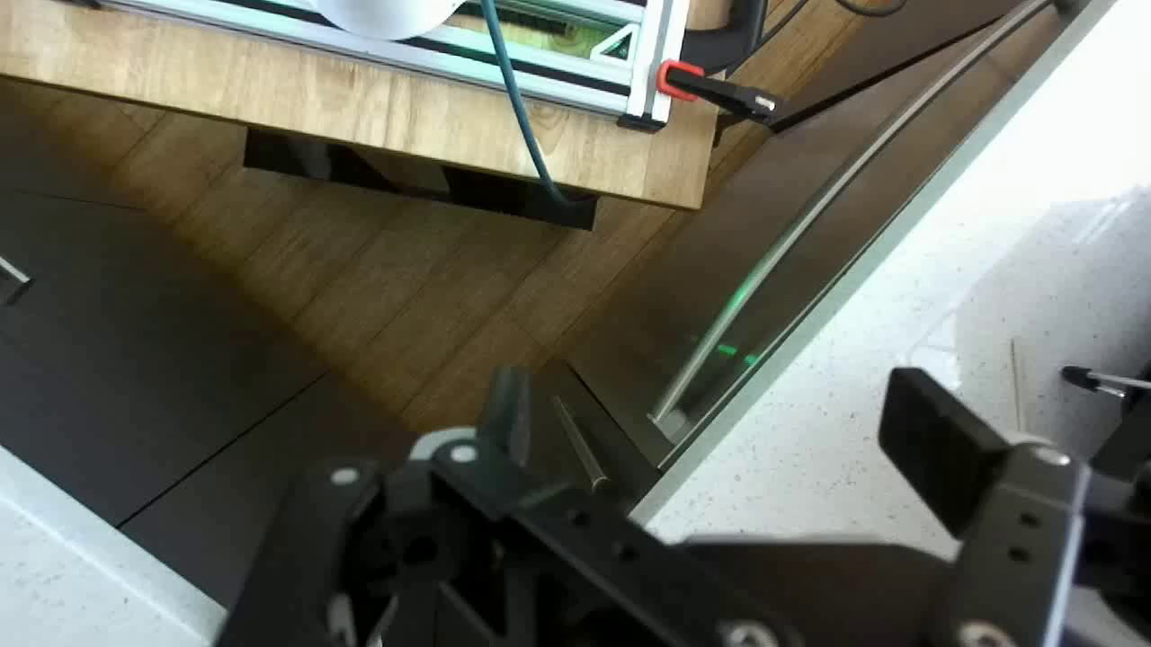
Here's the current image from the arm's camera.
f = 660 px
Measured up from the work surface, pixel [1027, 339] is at 0 mm.
